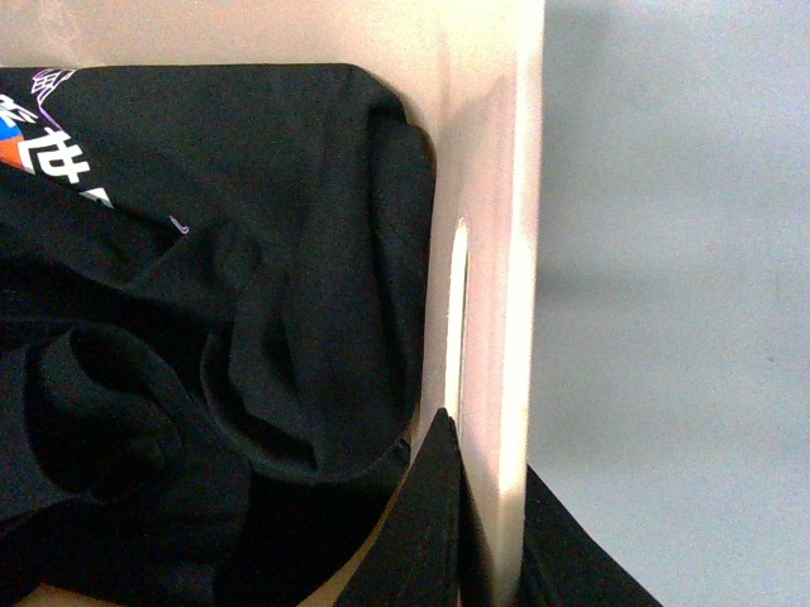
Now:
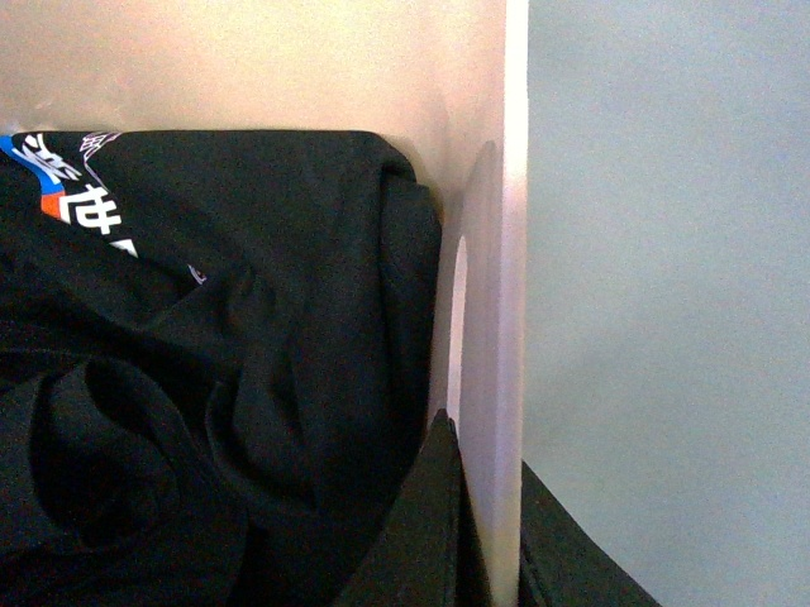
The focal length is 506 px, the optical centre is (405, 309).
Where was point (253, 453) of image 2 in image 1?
moved
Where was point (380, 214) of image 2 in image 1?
moved
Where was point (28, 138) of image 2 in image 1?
out of view
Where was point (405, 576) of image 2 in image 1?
on the gripper
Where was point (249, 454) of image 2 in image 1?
moved
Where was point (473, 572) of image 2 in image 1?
on the gripper
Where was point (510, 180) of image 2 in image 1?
moved
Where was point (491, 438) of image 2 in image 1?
on the gripper
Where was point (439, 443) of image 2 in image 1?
on the gripper
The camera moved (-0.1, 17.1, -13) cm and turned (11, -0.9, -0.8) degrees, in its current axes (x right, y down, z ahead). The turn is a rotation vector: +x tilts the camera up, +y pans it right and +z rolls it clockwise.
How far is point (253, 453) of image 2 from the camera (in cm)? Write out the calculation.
Match in image 1: it moved, so can't triangulate
Depth by eye ≈ 18.5 cm
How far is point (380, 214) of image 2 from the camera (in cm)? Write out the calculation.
Match in image 1: it moved, so can't triangulate
Depth by eye ≈ 18.0 cm
